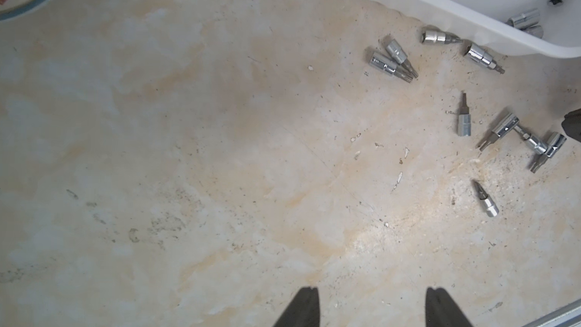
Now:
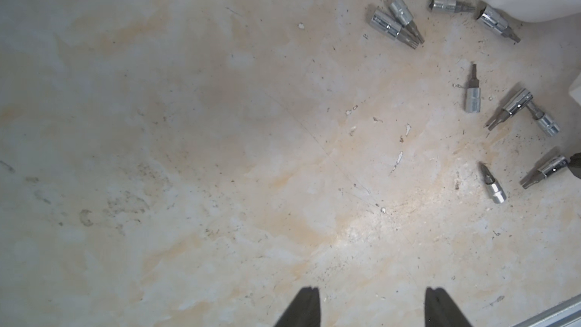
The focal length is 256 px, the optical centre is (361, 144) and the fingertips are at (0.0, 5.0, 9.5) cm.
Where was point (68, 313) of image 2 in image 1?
[118, 316]
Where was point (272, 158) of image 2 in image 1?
[287, 181]
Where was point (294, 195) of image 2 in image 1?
[307, 213]
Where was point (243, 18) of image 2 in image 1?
[261, 64]
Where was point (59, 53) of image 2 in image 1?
[114, 100]
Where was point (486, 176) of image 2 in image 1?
[479, 192]
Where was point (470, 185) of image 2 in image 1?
[466, 200]
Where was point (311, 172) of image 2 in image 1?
[322, 192]
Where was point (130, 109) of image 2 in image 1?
[170, 143]
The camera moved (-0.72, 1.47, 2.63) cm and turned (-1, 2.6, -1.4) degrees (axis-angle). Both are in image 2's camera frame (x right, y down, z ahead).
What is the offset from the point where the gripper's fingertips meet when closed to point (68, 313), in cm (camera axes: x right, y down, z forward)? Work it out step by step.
Same point in image 1: (118, 316)
Lens distortion: small
Corrected for the turn = (118, 316) rotated by (1, -2.6, 1.4) degrees = (94, 311)
Shift in x = 94 - 68 = 26 px
Pixels from centre = 94 - 361 = -267 px
Depth = (focal length · move right - pixels from centre · move ahead) / shift = (256 · (-0.72) - (-267) · 2.63) / 26 = (-184.32 - (-702.21)) / 26 = 517.89 / 26 = 19.9 cm
Right of the camera ≈ -22.9 cm
Down from the camera ≈ 12.3 cm
From the fingertips = (right, down, depth) - fingertips = (-22.9, 12.3, 19.9) - (0.0, 5.0, 9.5) = (-22.9, 7.3, 10.4) cm
Between the fingers? no
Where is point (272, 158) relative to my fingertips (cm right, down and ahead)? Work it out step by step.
Same point in image 1: (287, 181)
Lens distortion: small, but non-square pixels can throw off triangulation
Estimated depth ≈ 19.3 cm
Right of the camera = (x - centre x) · depth / focal length = (272 - 361) · 19.3 / 256 = -6.7 cm
Down from the camera = (y - centre y) · depth / focal length = (158 - 144) · 19.3 / 256 = 1.1 cm
From the fingertips = (right, down, depth) - fingertips = (-6.7, 1.1, 19.3) - (0.0, 5.0, 9.5) = (-6.7, -3.9, 9.8) cm
Between the fingers? no
